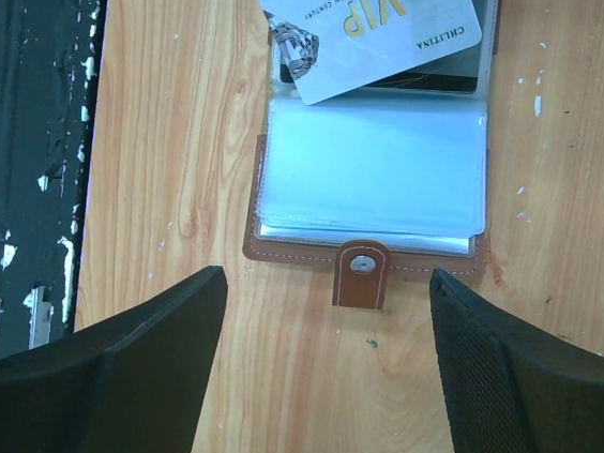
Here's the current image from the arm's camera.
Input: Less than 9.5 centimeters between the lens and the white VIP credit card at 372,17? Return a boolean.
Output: False
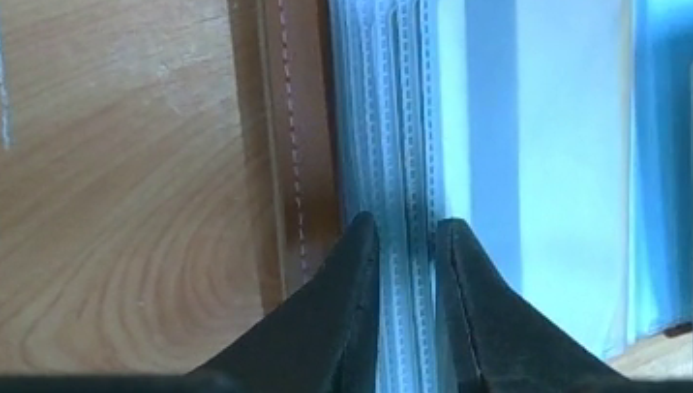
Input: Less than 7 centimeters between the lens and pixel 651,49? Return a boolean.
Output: False
